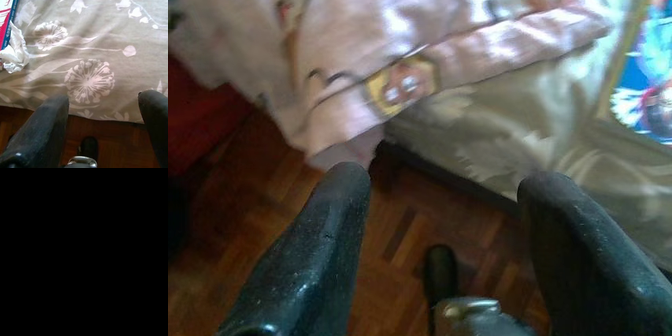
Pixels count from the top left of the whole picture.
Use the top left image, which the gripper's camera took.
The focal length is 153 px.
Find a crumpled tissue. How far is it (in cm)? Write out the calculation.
Position in the image: (15, 53)
Opposite edges: (2, 49), (25, 42)
Size in pixels = sqrt((25 - 2)**2 + (49 - 42)**2) = 24 px
True size ~ 4.1 cm
Depth = focal length * true size / size in pixels = 153 * 4.1 / 24 = 26.1 cm
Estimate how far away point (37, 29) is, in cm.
28.2
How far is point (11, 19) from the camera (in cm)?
28.0
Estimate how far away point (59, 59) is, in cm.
27.4
